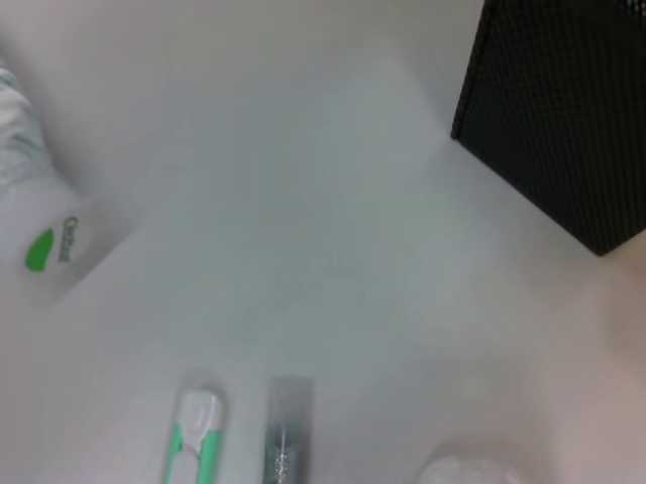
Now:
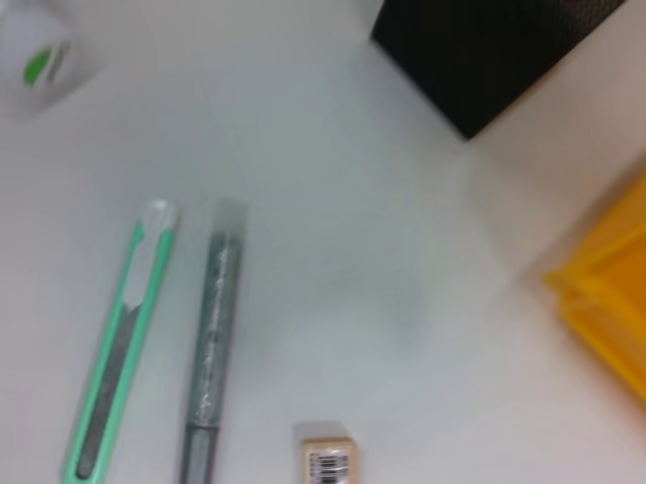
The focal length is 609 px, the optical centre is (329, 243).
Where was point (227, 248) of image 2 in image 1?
[286, 448]
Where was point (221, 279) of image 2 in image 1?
out of view
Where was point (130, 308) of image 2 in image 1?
out of view
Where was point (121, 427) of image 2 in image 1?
out of view
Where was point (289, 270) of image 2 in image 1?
[371, 471]
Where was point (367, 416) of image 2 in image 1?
out of view
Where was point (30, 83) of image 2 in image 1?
[38, 268]
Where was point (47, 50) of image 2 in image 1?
[49, 232]
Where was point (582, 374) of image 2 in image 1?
out of view
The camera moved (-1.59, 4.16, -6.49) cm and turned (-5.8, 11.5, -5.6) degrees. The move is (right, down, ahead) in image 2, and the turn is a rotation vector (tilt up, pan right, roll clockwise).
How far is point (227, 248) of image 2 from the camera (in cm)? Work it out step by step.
Same point in image 1: (286, 448)
Lens distortion: small
Corrected for the turn = (286, 448) rotated by (5.8, -11.5, 5.6) degrees = (145, 376)
Disparity in y = 376 − 248 = 128 px
Pixels from centre = 376 − 243 = 133 px
Depth = (focal length × move down − pixels from centre × move ahead) ÷ disparity = (609 × 4.16 − 133 × (-6.49)) ÷ 128 = (2533.44 − (-863.17)) ÷ 128 = 3396.61 ÷ 128 = 26.5 cm
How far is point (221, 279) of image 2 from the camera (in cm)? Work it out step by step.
Same point in image 1: out of view, so can't triangulate
Depth ≈ 26.2 cm
